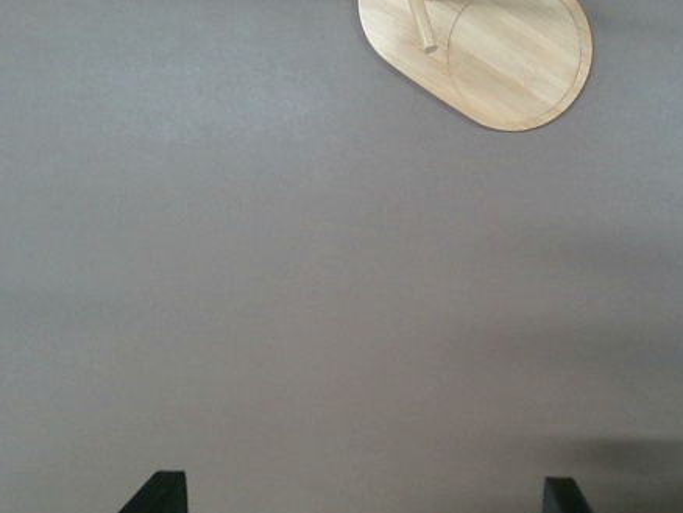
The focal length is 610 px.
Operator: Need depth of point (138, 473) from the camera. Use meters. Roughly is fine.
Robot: Maybe 0.65 m.
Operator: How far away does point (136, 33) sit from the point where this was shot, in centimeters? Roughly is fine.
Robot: I'd estimate 58 cm.
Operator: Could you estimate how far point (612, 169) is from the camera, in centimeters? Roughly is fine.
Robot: Its depth is about 54 cm.
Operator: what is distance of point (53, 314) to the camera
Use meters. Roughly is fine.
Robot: Around 0.63 m.
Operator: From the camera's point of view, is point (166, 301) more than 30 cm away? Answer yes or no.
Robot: Yes.
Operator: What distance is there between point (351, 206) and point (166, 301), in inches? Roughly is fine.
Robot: Straight line: 8 in.
